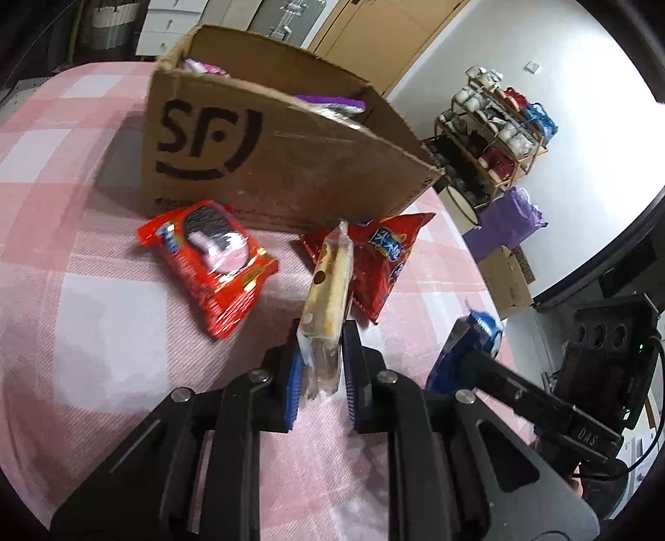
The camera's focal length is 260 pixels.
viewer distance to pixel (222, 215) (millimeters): 164
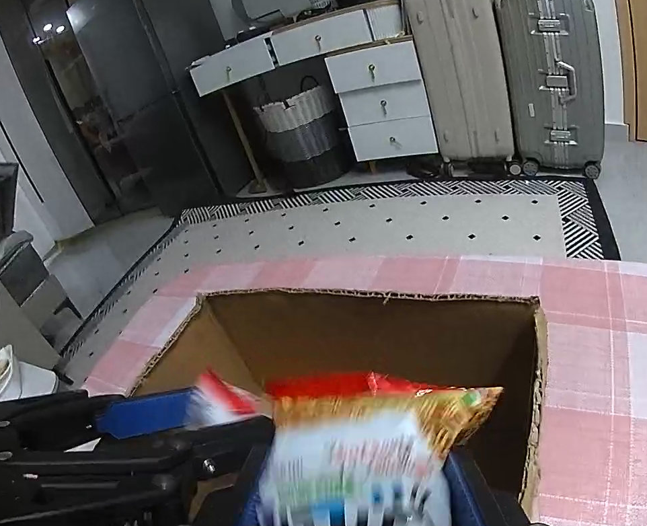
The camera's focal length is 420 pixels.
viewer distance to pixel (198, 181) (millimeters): 2458
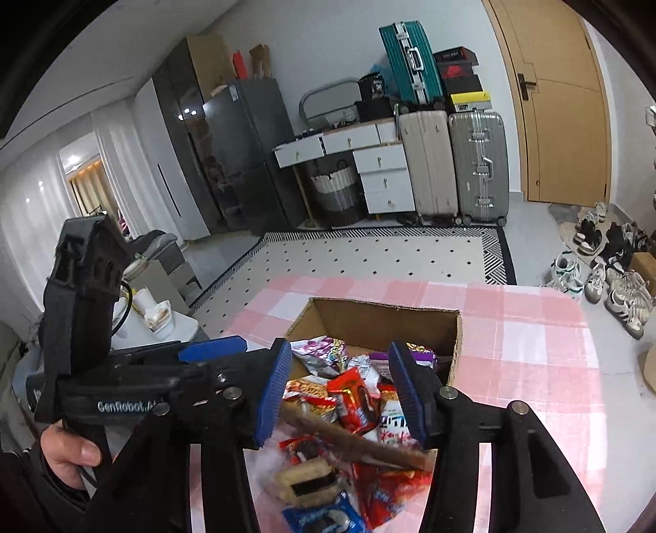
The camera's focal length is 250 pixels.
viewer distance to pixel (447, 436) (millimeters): 60
